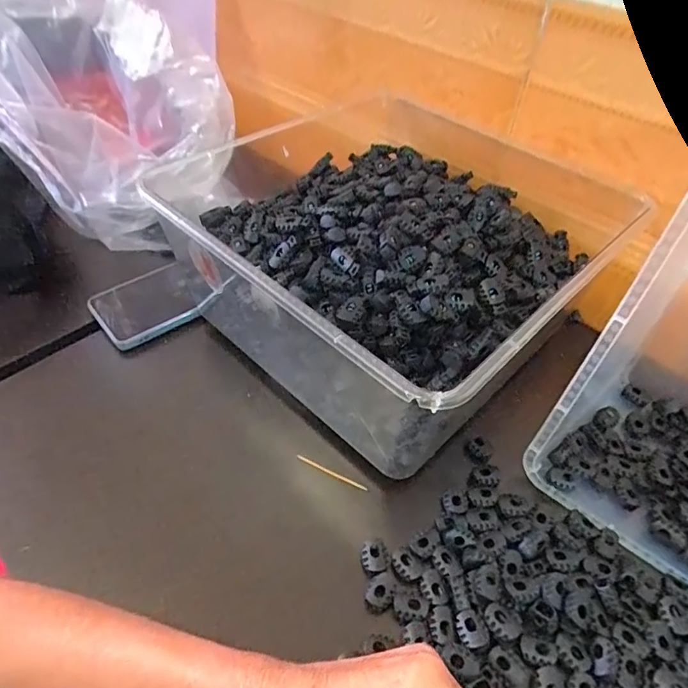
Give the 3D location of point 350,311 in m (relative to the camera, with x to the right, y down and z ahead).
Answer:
(0.005, -0.023, 0.346)

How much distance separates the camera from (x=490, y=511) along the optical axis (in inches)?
14.06

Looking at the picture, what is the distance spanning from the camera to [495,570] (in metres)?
0.323

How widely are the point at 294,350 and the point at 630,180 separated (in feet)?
1.024

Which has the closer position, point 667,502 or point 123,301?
point 667,502

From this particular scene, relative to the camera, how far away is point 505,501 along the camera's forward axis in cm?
36.4

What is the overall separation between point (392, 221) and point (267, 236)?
10.0cm

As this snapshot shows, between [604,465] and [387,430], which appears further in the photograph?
[604,465]

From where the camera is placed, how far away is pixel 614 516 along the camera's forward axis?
1.178 ft

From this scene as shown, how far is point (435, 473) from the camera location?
0.375 metres

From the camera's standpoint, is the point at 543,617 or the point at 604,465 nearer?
the point at 543,617

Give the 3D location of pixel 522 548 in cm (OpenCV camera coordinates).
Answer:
(12.0, 13.8, 33.8)

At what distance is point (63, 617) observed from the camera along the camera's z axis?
254mm

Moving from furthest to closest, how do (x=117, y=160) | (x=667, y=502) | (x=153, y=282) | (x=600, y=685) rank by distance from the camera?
(x=153, y=282) → (x=117, y=160) → (x=667, y=502) → (x=600, y=685)

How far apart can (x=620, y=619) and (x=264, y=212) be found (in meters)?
0.384

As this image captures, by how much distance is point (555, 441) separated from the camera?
38.0 centimetres

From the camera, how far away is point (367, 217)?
38.3cm

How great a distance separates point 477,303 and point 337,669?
0.238 meters

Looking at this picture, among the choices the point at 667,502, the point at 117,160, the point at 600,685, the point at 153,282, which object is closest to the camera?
the point at 600,685

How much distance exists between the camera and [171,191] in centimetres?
43.2

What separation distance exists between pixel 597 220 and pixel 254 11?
1.613 feet

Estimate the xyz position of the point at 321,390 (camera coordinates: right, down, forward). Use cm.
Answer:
(-1.7, 3.5, 37.7)

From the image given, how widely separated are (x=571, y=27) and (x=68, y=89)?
0.511 metres
